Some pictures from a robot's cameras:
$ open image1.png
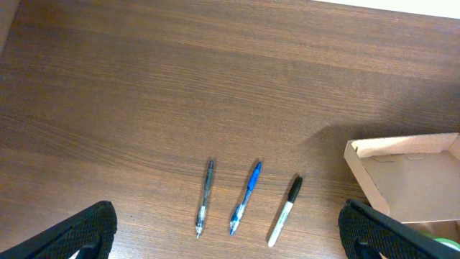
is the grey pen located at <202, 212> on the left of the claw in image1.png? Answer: yes
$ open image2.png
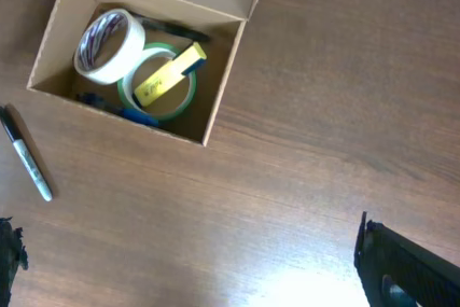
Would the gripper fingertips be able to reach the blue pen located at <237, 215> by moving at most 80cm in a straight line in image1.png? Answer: yes
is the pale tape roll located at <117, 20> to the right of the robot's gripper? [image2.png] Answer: no
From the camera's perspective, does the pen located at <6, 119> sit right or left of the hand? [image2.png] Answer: left
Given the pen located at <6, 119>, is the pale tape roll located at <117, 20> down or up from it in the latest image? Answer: up
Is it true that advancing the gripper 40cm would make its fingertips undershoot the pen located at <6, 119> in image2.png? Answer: no
